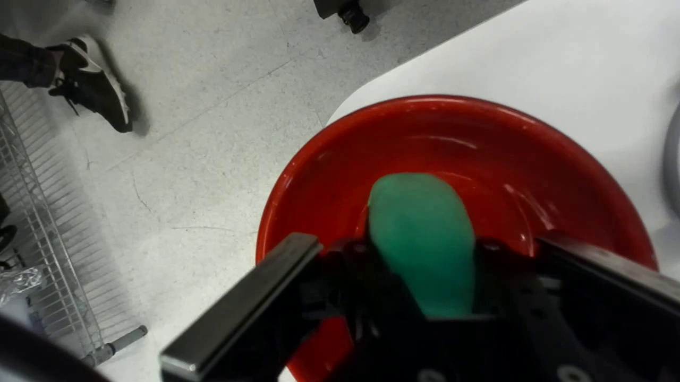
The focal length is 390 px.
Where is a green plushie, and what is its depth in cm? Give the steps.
Location: (421, 232)
Endpoints: (375, 245), (474, 245)
Apparent span = 474 − 375 = 99 px
Actual span ≈ 3.4 cm
Distance from the camera = focal length × actual span ÷ apparent span = 390 × 3.4 ÷ 99 = 13.4 cm
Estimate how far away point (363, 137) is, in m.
0.178
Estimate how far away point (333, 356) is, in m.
0.195
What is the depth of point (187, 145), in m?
0.836
